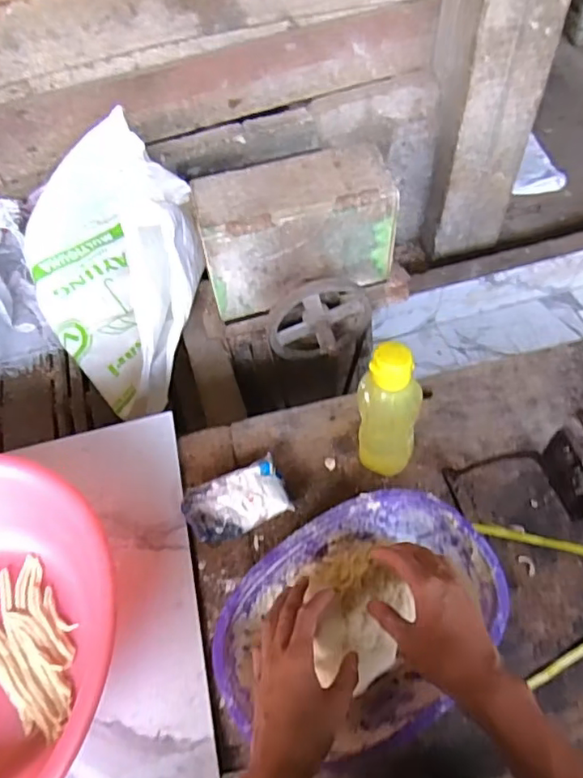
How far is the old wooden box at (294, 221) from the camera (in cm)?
109.1
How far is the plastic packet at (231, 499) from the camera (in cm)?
73.1
